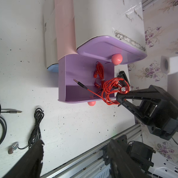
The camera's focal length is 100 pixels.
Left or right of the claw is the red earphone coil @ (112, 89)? right
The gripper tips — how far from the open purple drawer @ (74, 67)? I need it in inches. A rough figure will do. 8 inches
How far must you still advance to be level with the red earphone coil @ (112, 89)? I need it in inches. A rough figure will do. 6 inches
